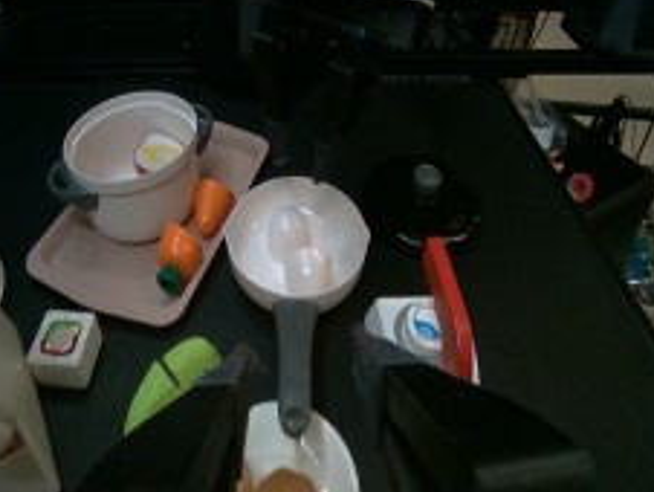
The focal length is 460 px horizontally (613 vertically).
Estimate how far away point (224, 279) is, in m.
0.40
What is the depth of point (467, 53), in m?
0.61
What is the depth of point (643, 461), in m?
0.32
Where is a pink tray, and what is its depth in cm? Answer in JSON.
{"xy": [96, 273], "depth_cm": 40.0}
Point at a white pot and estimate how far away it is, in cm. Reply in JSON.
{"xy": [76, 177], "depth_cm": 37.9}
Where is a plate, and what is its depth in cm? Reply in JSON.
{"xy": [322, 455], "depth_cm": 30.5}
